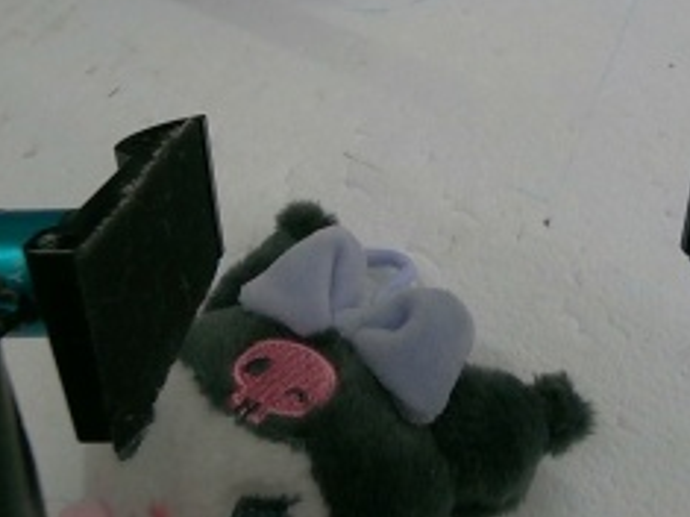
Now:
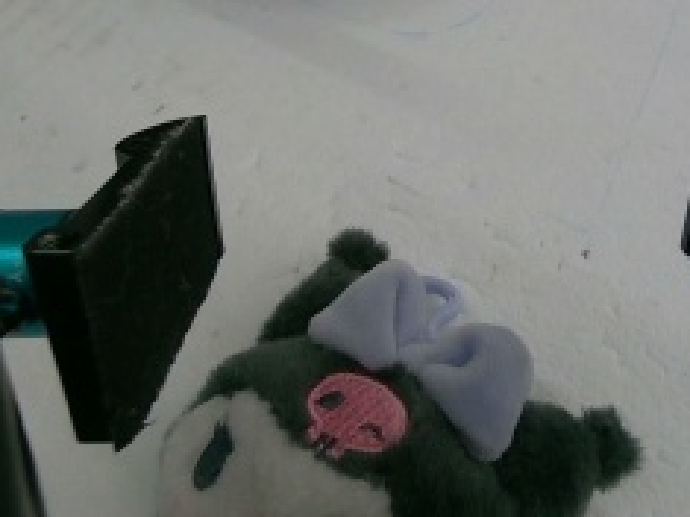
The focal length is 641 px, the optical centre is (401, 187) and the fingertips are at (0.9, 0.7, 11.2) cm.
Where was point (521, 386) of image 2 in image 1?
[458, 348]
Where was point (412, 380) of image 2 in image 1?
[345, 344]
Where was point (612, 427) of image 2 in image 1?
[562, 391]
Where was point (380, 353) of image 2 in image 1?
[313, 319]
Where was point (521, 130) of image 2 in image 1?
[482, 102]
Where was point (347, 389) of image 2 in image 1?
[277, 354]
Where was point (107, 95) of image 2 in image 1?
[60, 80]
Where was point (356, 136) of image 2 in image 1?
[313, 113]
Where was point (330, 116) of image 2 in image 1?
[287, 93]
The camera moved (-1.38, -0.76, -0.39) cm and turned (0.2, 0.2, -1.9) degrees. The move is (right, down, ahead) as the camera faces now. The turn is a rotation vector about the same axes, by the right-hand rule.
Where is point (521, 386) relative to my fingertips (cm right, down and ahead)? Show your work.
Match in image 1: (458, 348)
Lens distortion: small
With the camera's turn undone = (458, 348) rotated by (-0.2, -0.2, 1.9) degrees = (450, 352)
Parallax in x = 450 - 521 = -71 px
Pixels from centre = 450 - 401 = 49 px
Depth = (focal length · move right - pixels from centre · move ahead) / parallax = (641 · (-1.38) - 49 · (-0.39)) / (-71) = (-884.58 - (-19.11)) / (-71) = -865.47 / (-71) = 12.2 cm
Right of the camera = (x - centre x) · depth / focal length = (521 - 401) · 12.2 / 641 = 2.3 cm
Down from the camera = (y - centre y) · depth / focal length = (386 - 187) · 12.2 / 641 = 3.8 cm
From the fingertips = (right, down, depth) - fingertips = (2.3, 3.8, 12.2) - (0.9, 0.7, 11.2) = (1.4, 3.1, 1.0) cm
Would the fingertips close on that exact spot? no
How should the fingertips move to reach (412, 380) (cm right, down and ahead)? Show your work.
Match in image 1: (345, 344)
Lens distortion: small
With the camera's turn undone = (345, 344) rotated by (-0.2, -0.2, 1.9) degrees = (337, 344)
Parallax in x = 337 - 412 = -75 px
Pixels from centre = 337 - 401 = -64 px
Depth = (focal length · move right - pixels from centre · move ahead) / parallax = (641 · (-1.38) - (-64) · (-0.39)) / (-75) = (-884.58 - 24.96) / (-75) = -909.54 / (-75) = 12.1 cm
Right of the camera = (x - centre x) · depth / focal length = (412 - 401) · 12.1 / 641 = 0.2 cm
Down from the camera = (y - centre y) · depth / focal length = (380 - 187) · 12.1 / 641 = 3.6 cm
From the fingertips = (right, down, depth) - fingertips = (0.2, 3.6, 12.1) - (0.9, 0.7, 11.2) = (-0.7, 2.9, 0.9) cm
Would the fingertips close on that exact spot? no
